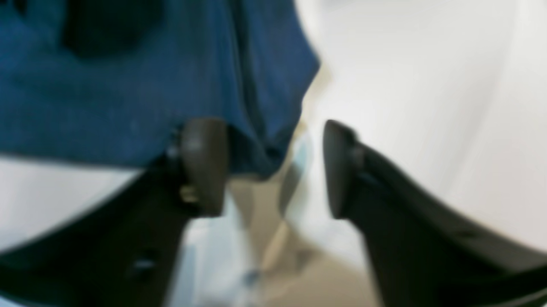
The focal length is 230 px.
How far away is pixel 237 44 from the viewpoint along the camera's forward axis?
12.1 centimetres

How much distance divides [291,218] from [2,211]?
165 mm

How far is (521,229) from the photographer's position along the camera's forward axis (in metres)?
0.152

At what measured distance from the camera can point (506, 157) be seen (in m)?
0.148

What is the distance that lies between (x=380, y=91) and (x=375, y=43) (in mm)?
28

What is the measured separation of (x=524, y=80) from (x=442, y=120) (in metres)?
0.064

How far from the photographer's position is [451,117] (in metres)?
0.143

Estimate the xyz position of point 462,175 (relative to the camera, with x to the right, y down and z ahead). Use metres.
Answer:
(0.118, 0.014, 0.145)

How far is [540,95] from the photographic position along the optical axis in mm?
149

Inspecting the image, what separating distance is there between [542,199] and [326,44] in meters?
0.177

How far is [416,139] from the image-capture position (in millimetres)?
141

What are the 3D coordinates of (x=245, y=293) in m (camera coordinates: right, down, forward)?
(-0.017, 0.083, 0.139)

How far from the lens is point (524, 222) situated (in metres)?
0.152

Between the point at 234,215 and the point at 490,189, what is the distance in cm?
16.2

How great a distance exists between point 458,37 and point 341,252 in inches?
5.87

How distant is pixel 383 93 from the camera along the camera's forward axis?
13.7cm

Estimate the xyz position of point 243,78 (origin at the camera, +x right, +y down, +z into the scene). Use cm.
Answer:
(-1.6, -4.0, 12.2)

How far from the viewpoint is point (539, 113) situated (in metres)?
0.149
